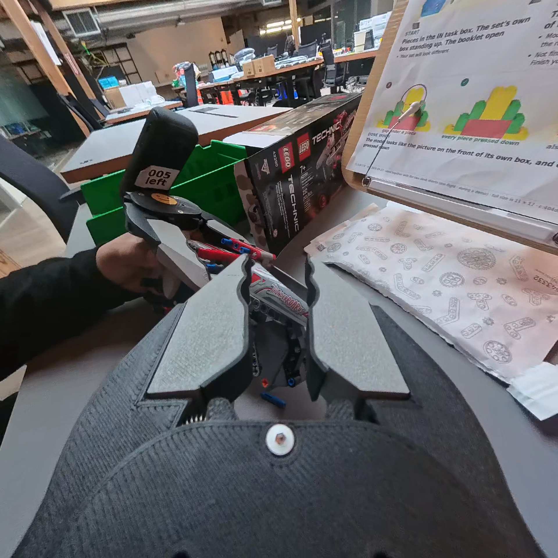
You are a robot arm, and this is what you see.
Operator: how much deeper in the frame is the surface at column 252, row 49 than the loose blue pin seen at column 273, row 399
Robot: roughly 445.1 centimetres
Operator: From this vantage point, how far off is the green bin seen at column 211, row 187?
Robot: roughly 37.3 centimetres
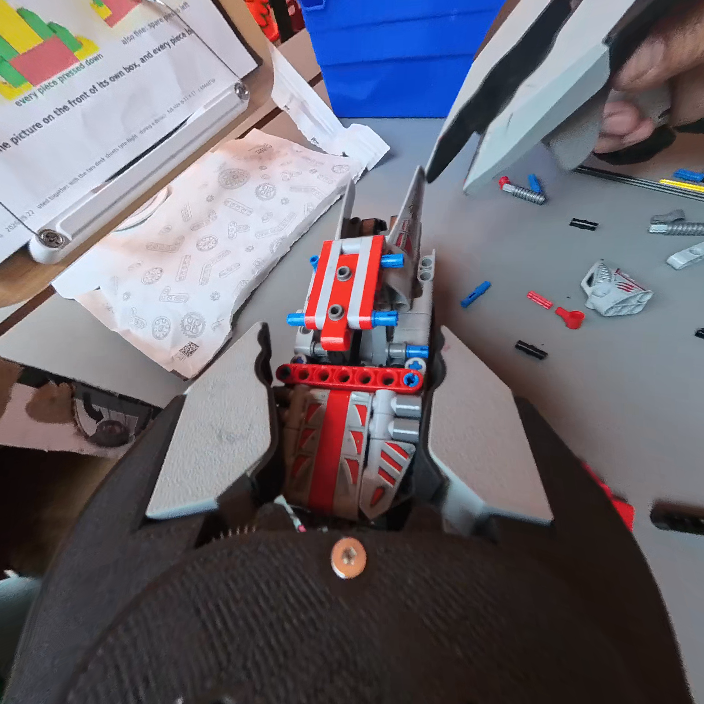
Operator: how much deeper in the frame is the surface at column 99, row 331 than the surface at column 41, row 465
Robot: roughly 5.7 centimetres
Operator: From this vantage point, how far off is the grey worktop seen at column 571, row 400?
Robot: roughly 15.7 centimetres
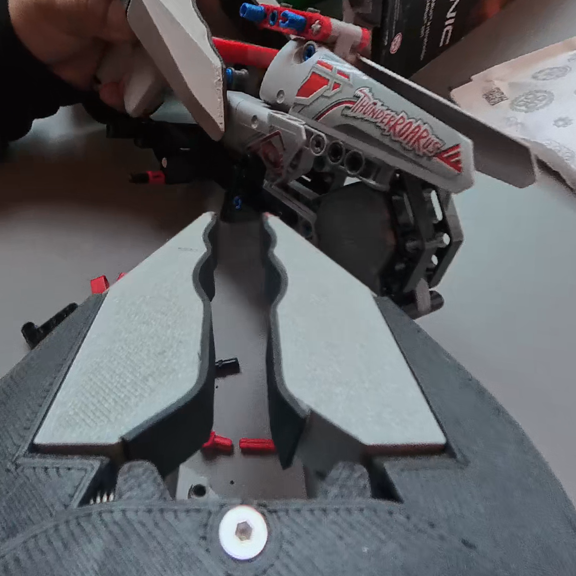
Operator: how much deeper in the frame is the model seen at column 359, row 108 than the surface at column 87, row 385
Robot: roughly 5.7 centimetres
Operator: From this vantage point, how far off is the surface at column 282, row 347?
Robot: roughly 8.3 centimetres
